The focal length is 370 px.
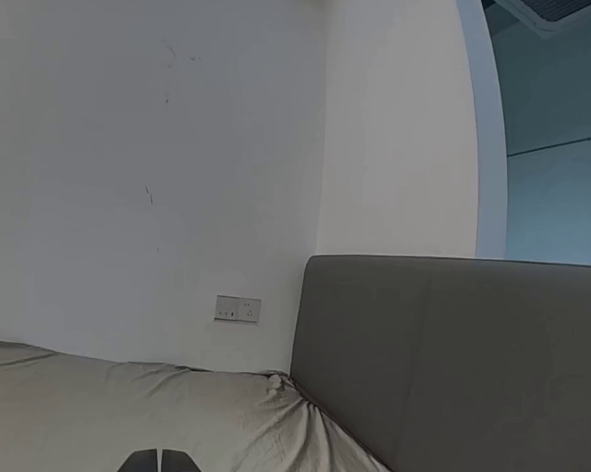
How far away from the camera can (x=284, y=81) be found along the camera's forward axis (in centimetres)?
156.3

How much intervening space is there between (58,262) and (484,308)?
133.3 centimetres

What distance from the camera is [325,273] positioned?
130.3 centimetres

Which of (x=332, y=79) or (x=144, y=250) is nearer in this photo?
(x=144, y=250)

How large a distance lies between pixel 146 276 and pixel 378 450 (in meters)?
0.987

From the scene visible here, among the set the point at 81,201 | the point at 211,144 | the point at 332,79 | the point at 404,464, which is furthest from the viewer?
the point at 332,79

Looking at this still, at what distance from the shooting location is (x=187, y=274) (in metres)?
1.358

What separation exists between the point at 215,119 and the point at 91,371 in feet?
3.505

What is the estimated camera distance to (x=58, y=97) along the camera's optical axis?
1.210 m

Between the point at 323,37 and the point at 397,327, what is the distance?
4.536 feet

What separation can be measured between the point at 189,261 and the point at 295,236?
43.9 centimetres

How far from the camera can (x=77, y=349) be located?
3.873ft

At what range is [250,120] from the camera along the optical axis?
1492 millimetres

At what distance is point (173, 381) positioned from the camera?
3.750 ft

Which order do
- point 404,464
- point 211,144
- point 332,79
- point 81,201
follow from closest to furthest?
point 404,464 → point 81,201 → point 211,144 → point 332,79

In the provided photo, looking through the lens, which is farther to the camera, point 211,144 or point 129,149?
point 211,144

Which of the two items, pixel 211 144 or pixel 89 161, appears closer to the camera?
pixel 89 161

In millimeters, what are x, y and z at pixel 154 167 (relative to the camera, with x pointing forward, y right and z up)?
(1336, -520, 271)

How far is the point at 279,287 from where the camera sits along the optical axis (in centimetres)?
149.0

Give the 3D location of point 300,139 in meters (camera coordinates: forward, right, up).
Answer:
(1.565, 0.036, 0.402)

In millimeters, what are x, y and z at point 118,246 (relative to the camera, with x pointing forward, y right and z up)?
(1267, -646, -29)

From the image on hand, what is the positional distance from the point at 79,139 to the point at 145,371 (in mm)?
925

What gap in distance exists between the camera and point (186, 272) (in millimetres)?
1357
